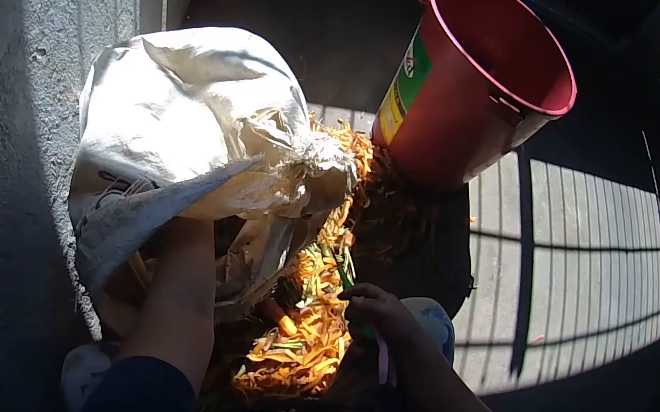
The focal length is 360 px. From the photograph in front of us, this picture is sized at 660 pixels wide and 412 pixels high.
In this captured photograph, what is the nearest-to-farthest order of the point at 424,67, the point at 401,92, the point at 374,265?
1. the point at 424,67
2. the point at 401,92
3. the point at 374,265

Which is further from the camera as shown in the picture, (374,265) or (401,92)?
(374,265)

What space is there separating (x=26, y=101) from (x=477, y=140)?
0.944 m

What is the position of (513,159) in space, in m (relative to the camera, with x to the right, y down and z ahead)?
(0.731, -0.157, 1.281)

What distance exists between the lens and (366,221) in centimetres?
101.9

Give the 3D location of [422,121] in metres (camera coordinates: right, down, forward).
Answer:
(0.239, -0.203, 0.871)

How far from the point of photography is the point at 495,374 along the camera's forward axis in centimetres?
100.6

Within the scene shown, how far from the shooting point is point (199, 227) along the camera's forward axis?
18.72 inches

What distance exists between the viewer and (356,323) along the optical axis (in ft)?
1.517

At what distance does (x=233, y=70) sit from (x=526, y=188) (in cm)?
118.2

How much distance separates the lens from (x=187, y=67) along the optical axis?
53.5cm

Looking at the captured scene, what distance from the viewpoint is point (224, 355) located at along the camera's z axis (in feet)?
2.521

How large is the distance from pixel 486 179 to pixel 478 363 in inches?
24.05

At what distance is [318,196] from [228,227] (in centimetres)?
16.8

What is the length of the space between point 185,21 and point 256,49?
2.763ft

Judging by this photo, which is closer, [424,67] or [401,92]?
[424,67]

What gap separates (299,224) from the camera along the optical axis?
26.07 inches

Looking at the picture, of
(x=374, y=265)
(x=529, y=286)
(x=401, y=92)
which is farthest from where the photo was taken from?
(x=529, y=286)

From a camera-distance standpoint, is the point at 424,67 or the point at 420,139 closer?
the point at 424,67

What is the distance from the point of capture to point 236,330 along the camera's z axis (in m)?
0.761

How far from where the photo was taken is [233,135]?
1.750 ft

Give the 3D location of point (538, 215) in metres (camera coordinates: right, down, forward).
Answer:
(0.814, 0.055, 1.221)

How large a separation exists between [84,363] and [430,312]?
45.8cm
